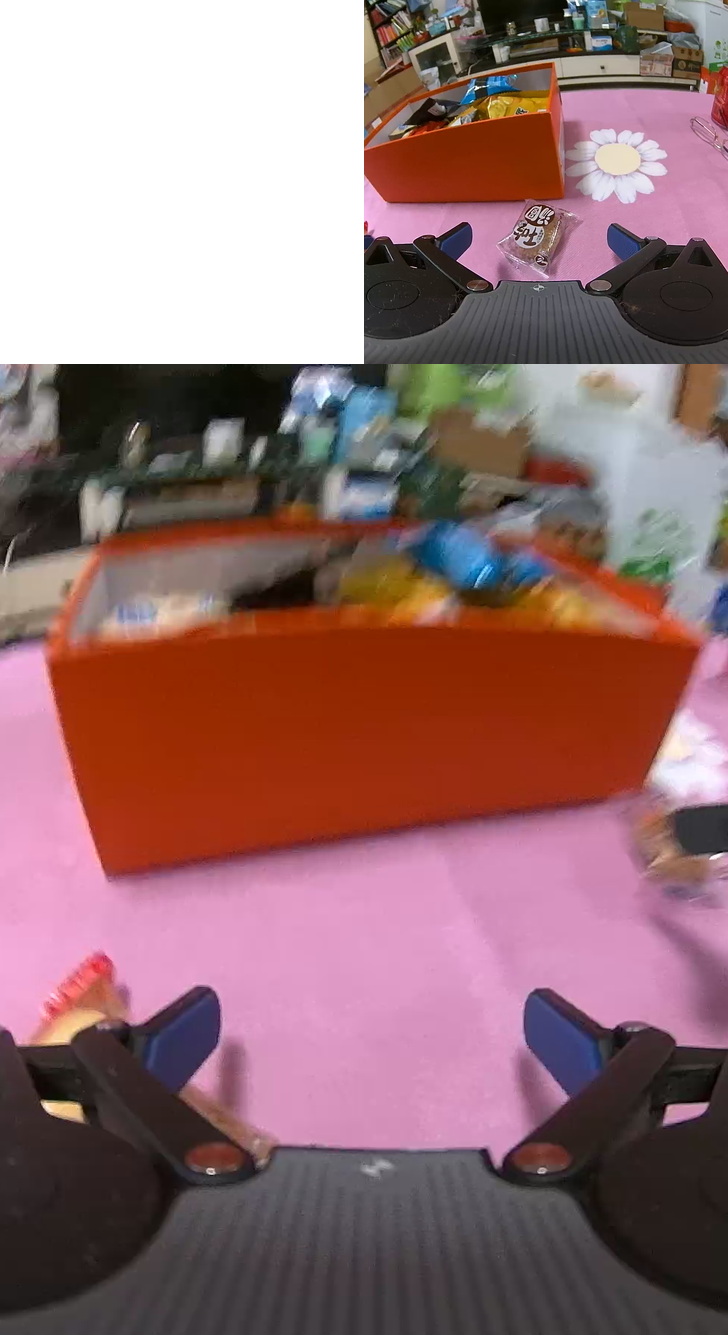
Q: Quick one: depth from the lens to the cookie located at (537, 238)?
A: 16.4 centimeters.
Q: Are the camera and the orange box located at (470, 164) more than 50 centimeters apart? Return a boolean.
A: False
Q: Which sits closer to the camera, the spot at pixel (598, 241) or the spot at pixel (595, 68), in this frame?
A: The spot at pixel (598, 241).
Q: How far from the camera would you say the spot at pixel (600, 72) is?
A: 128.3 centimeters.
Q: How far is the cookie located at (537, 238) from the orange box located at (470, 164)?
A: 9.5 centimeters.
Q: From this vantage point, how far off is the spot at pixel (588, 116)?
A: 34.0 centimeters.
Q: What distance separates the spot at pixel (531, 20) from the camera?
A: 129.0 centimeters.
